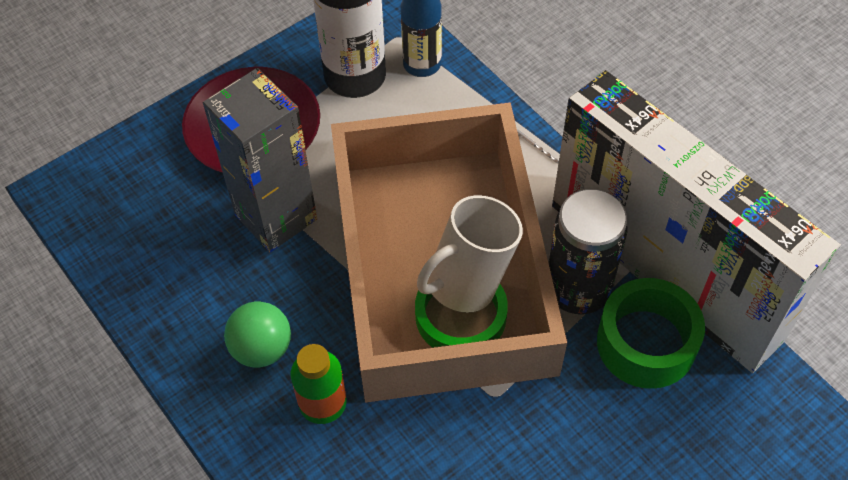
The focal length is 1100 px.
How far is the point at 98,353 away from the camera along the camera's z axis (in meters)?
2.011

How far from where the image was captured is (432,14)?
1250 millimetres

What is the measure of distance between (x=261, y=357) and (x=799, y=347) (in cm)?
124.6

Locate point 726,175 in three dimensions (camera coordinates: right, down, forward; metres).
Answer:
(0.281, -0.060, 1.017)

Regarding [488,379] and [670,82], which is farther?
[670,82]

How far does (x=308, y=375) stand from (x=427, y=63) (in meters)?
0.459

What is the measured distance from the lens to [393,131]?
1.206m

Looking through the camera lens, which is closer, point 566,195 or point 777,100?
point 566,195

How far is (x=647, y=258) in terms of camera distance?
113.8cm

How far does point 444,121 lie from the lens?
120.4cm

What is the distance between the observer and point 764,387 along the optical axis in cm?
111.1

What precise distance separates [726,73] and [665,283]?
4.429 feet

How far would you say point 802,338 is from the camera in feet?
6.591

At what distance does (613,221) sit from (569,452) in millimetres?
231

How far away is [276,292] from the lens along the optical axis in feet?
3.860

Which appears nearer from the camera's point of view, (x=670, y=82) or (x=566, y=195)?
(x=566, y=195)

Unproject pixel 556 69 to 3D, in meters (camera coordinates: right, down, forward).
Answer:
(0.285, -0.367, 2.359)

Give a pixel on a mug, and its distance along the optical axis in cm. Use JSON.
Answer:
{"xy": [469, 264], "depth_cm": 105.8}
